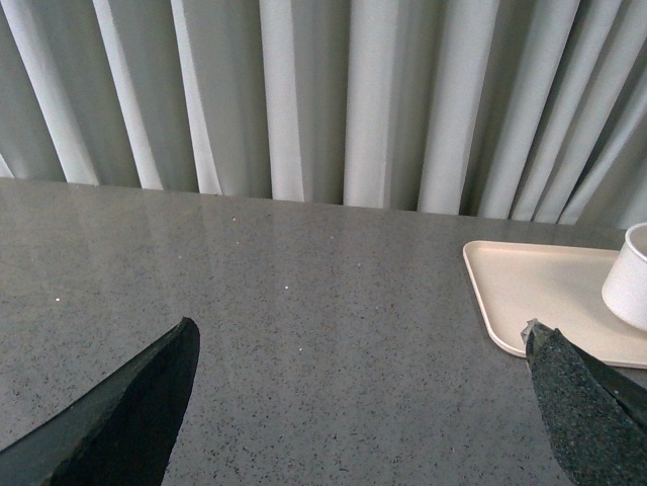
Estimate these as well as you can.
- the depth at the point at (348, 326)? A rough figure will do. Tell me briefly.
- Roughly 444 mm from the viewpoint.
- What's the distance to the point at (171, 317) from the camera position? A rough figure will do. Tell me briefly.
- The depth is 452 mm.
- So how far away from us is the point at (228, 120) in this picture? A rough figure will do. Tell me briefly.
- About 663 mm.
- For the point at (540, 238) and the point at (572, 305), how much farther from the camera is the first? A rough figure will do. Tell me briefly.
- by 141 mm
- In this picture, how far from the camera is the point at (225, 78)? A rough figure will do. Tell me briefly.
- The point at (225, 78) sits about 624 mm away.
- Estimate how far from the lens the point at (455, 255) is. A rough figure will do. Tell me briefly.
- Its depth is about 574 mm.
